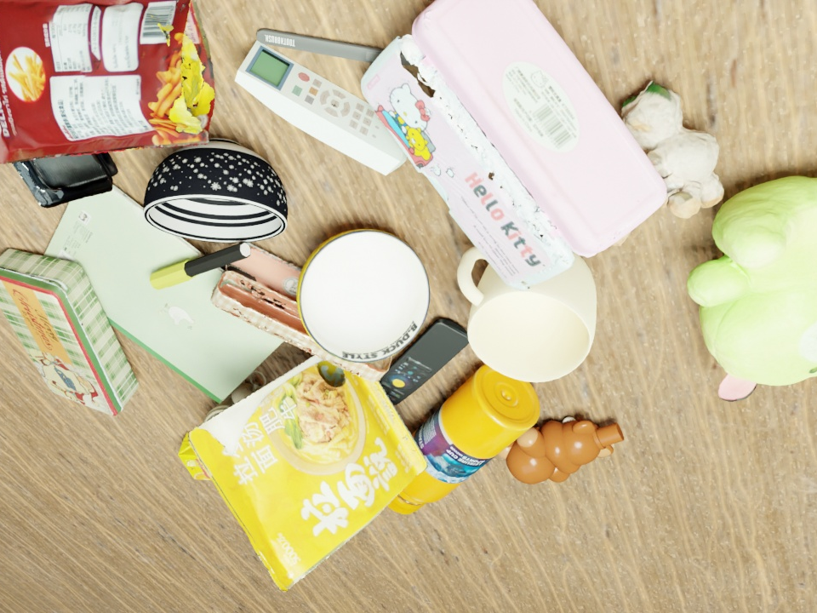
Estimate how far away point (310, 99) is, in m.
0.591
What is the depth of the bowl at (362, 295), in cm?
70.5
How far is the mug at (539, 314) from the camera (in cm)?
65.1
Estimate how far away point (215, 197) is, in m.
0.627
